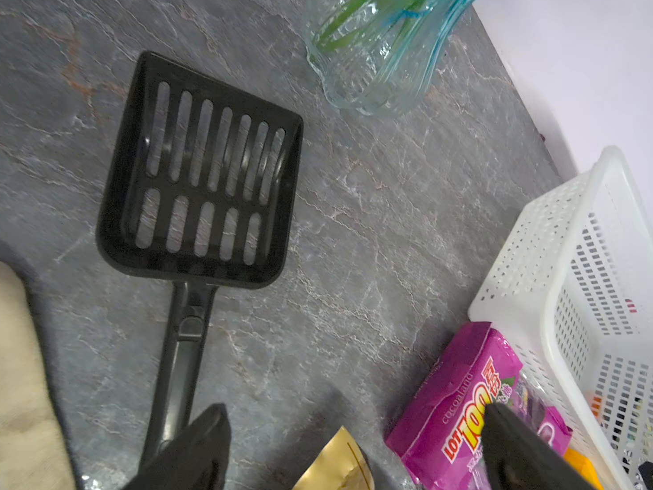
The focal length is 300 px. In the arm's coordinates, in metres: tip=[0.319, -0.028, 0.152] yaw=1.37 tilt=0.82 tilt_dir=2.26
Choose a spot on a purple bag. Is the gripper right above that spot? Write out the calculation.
Purple bag: pixel (435, 435)
Spot straight below the gripper: (242, 351)
Gap right in the image ≈ 0.134 m
Gap up in the image ≈ -0.066 m
Image right, in the arm's axes = (cos(yaw), sin(yaw)) = (cos(1.37), sin(1.37)) = (0.199, 0.980)
Image up, in the arm's axes = (-sin(yaw), cos(yaw)) = (-0.980, 0.199)
Move = gap right * image right + gap up * image up = 0.134 * (0.199, 0.980) + (-0.066) * (-0.980, 0.199) = (0.091, 0.118) m
Goal = tip + move = (0.319, -0.028) + (0.091, 0.118) = (0.410, 0.090) m
Distance to move = sqrt(0.091^2 + 0.118^2) = 0.149 m
Lined up (within 0.02 m)? 0.149 >= 0.02, so no
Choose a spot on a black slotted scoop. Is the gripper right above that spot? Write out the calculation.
Black slotted scoop: pixel (196, 206)
Spot straight below the gripper: (242, 351)
Gap right in the image ≈ -0.036 m
Gap up in the image ≈ 0.091 m
Image right, in the arm's axes = (cos(yaw), sin(yaw)) = (cos(1.37), sin(1.37)) = (0.199, 0.980)
Image up, in the arm's axes = (-sin(yaw), cos(yaw)) = (-0.980, 0.199)
Move = gap right * image right + gap up * image up = -0.036 * (0.199, 0.980) + 0.091 * (-0.980, 0.199) = (-0.096, -0.017) m
Goal = tip + move = (0.319, -0.028) + (-0.096, -0.017) = (0.223, -0.045) m
Distance to move = sqrt((-0.096)^2 + (-0.017)^2) = 0.097 m
Lined up (within 0.02 m)? 0.097 >= 0.02, so no
